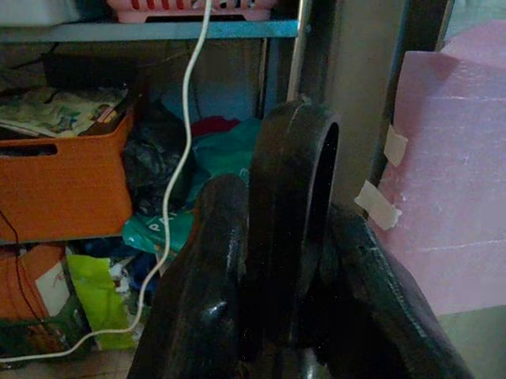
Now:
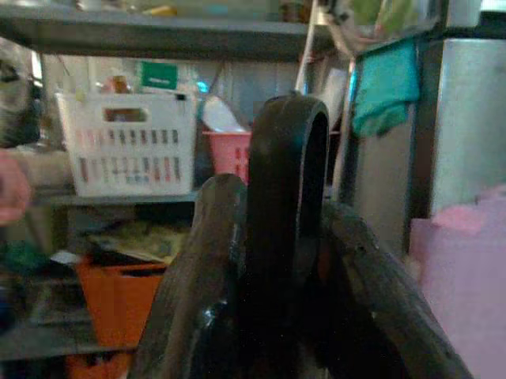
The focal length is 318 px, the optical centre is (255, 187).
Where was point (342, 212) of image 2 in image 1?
on the gripper
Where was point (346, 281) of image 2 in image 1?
on the gripper
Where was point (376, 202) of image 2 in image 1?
[358, 38]
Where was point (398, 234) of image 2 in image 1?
[381, 88]
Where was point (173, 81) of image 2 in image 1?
out of view
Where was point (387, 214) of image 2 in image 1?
[370, 55]
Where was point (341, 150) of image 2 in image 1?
out of view
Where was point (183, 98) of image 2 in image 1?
out of view
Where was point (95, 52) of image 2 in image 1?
out of view
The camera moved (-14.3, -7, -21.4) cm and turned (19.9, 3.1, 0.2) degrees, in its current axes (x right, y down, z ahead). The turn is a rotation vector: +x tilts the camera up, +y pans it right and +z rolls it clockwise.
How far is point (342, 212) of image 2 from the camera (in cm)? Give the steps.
Same point in image 1: it moves with the camera, so can't triangulate
Depth by eye ≈ 7.6 cm
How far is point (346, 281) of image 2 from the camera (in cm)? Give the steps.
Same point in image 1: it moves with the camera, so can't triangulate
Depth by eye ≈ 6.1 cm
